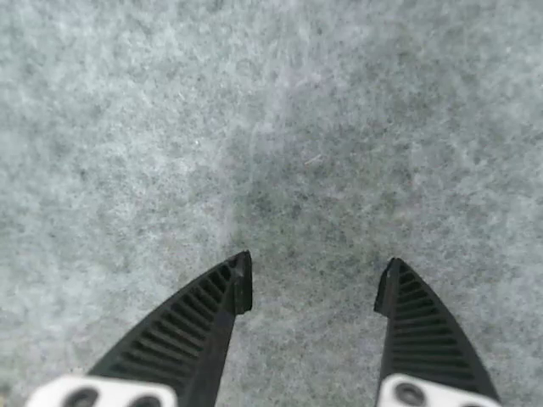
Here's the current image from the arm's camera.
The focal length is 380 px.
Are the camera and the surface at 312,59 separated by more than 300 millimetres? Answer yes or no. No
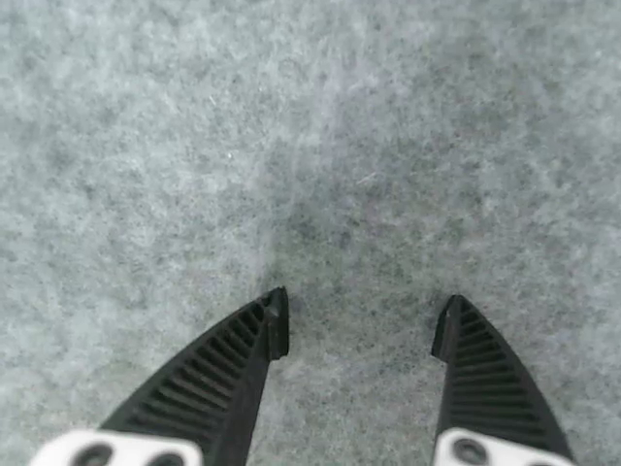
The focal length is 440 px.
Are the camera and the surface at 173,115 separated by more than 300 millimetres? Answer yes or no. No
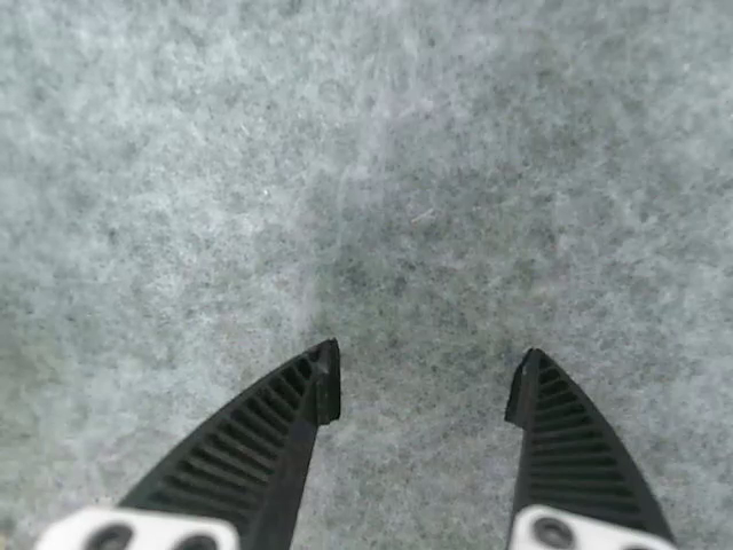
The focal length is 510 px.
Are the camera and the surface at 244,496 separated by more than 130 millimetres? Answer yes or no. No
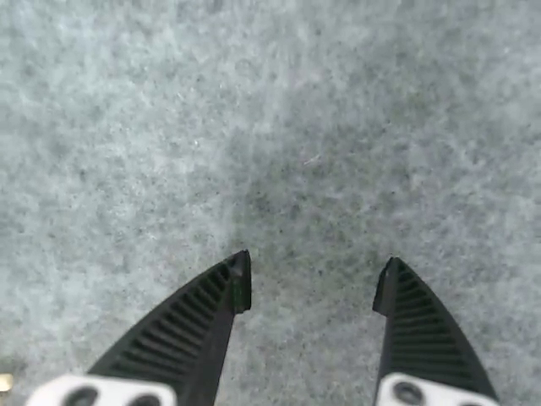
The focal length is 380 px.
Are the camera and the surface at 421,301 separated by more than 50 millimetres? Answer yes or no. Yes
